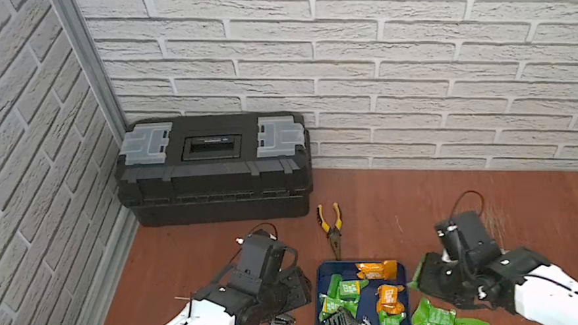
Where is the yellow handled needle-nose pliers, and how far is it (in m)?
(334, 233), 1.103 m
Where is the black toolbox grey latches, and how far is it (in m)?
(171, 169), 0.988 m
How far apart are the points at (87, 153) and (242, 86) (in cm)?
36.5
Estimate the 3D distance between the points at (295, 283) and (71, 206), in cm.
51.7
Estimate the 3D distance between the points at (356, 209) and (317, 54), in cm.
36.5
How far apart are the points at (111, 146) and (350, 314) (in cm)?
69.3
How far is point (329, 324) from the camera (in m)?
0.933
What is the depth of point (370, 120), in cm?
115.5
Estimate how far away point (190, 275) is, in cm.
103.3
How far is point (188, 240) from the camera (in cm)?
109.2
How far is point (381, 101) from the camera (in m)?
1.115
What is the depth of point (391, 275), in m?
1.002
